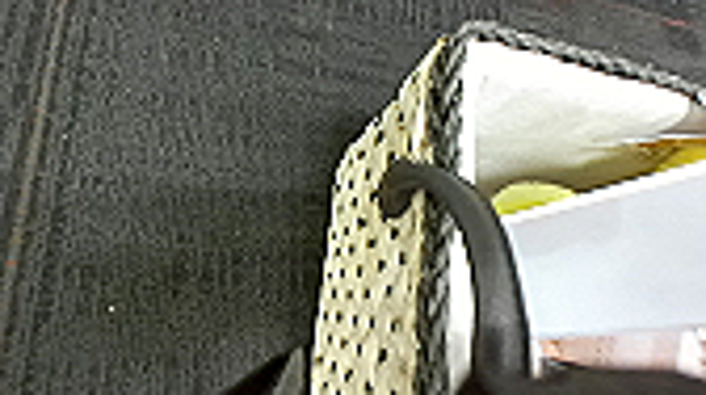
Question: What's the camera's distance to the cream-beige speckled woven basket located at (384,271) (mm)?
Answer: Estimated at 190 mm.

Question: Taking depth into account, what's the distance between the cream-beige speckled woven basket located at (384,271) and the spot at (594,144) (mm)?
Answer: It comes to 168 mm.

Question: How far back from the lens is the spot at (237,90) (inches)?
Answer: Estimated at 12.3 in.

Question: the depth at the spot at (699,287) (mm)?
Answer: Roughly 149 mm.

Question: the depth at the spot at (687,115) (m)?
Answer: 0.210 m or so.

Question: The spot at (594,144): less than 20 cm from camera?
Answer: No

